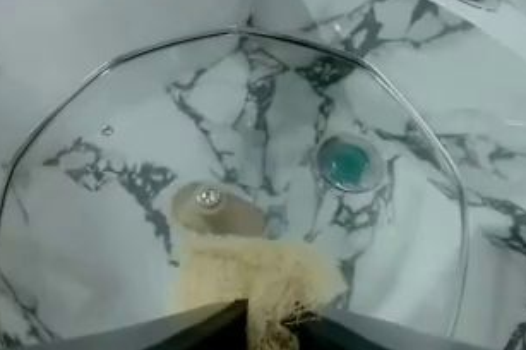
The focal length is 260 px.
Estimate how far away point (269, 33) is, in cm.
27.1
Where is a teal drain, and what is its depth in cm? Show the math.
Position in the image: (348, 160)
Edge pixels: (317, 163), (381, 163)
Apparent span = 381 - 317 = 64 px
Real span ~ 5.7 cm
Depth = focal length * real span / apparent span = 260 * 5.7 / 64 = 23.2 cm
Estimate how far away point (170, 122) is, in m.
0.247
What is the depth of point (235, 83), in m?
0.272
